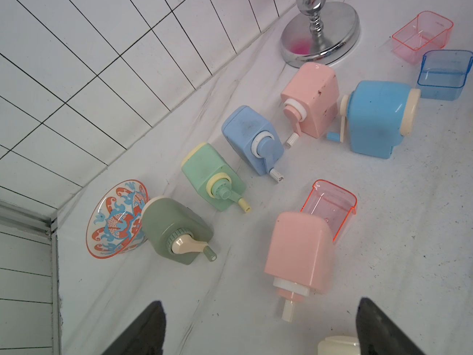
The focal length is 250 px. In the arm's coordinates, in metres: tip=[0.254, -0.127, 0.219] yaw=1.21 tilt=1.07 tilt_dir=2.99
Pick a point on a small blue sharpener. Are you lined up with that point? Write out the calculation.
Small blue sharpener: at (247, 135)
Spot straight below the gripper: (321, 326)
Error right in the image: about -0.051 m
Error up in the image: about 0.195 m
Image right, in the arm's axes = (cos(yaw), sin(yaw)) = (cos(1.21), sin(1.21)) = (0.353, 0.936)
Image up, in the arm's axes = (-sin(yaw), cos(yaw)) = (-0.936, 0.353)
Move = error right * image right + error up * image up = -0.051 * (0.353, 0.936) + 0.195 * (-0.936, 0.353) = (-0.201, 0.021) m
New position = tip + move = (0.254, -0.127) + (-0.201, 0.021) = (0.053, -0.106) m
Length of the move = sqrt((-0.201)^2 + 0.021^2) = 0.202 m
Lined up (within 0.02 m)? 0.202 >= 0.02, so no
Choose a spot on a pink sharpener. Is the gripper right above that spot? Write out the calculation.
Pink sharpener: at (301, 250)
Spot straight below the gripper: (321, 326)
Error right in the image: about 0.001 m
Error up in the image: about 0.054 m
Image right, in the arm's axes = (cos(yaw), sin(yaw)) = (cos(1.21), sin(1.21)) = (0.353, 0.936)
Image up, in the arm's axes = (-sin(yaw), cos(yaw)) = (-0.936, 0.353)
Move = error right * image right + error up * image up = 0.001 * (0.353, 0.936) + 0.054 * (-0.936, 0.353) = (-0.050, 0.020) m
New position = tip + move = (0.254, -0.127) + (-0.050, 0.020) = (0.204, -0.107) m
Length of the move = sqrt((-0.050)^2 + 0.020^2) = 0.054 m
Lined up (within 0.02 m)? 0.054 >= 0.02, so no
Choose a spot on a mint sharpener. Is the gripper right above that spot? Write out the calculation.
Mint sharpener: at (213, 174)
Spot straight below the gripper: (321, 326)
Error right in the image: about -0.099 m
Error up in the image: about 0.155 m
Image right, in the arm's axes = (cos(yaw), sin(yaw)) = (cos(1.21), sin(1.21)) = (0.353, 0.936)
Image up, in the arm's axes = (-sin(yaw), cos(yaw)) = (-0.936, 0.353)
Move = error right * image right + error up * image up = -0.099 * (0.353, 0.936) + 0.155 * (-0.936, 0.353) = (-0.180, -0.038) m
New position = tip + move = (0.254, -0.127) + (-0.180, -0.038) = (0.074, -0.165) m
Length of the move = sqrt((-0.180)^2 + (-0.038)^2) = 0.184 m
Lined up (within 0.02 m)? 0.184 >= 0.02, so no
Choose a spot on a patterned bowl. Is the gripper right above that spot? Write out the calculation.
Patterned bowl: at (115, 220)
Spot straight below the gripper: (321, 326)
Error right in the image: about -0.319 m
Error up in the image: about 0.151 m
Image right, in the arm's axes = (cos(yaw), sin(yaw)) = (cos(1.21), sin(1.21)) = (0.353, 0.936)
Image up, in the arm's axes = (-sin(yaw), cos(yaw)) = (-0.936, 0.353)
Move = error right * image right + error up * image up = -0.319 * (0.353, 0.936) + 0.151 * (-0.936, 0.353) = (-0.254, -0.245) m
New position = tip + move = (0.254, -0.127) + (-0.254, -0.245) = (0.000, -0.372) m
Length of the move = sqrt((-0.254)^2 + (-0.245)^2) = 0.353 m
Lined up (within 0.02 m)? 0.353 >= 0.02, so no
